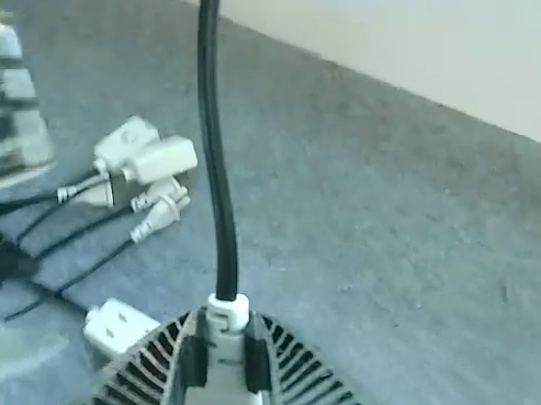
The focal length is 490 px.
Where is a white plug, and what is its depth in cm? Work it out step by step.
Position in the image: (122, 145)
Opposite edges: (94, 165), (150, 124)
Size in pixels = √((150 − 94)² + (165 − 124)²) = 69 px
Actual size ≈ 5.4 cm
Depth = focal length × actual size ÷ size in pixels = 490 × 5.4 ÷ 69 = 38.3 cm
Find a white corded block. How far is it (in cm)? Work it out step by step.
Position in the image: (114, 326)
Opposite edges: (91, 343), (135, 308)
Size in pixels = √((135 − 91)² + (343 − 308)²) = 56 px
Actual size ≈ 3.3 cm
Depth = focal length × actual size ÷ size in pixels = 490 × 3.3 ÷ 56 = 28.9 cm
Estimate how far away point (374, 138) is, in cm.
41.8
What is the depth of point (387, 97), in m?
0.447
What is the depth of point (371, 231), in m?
0.366
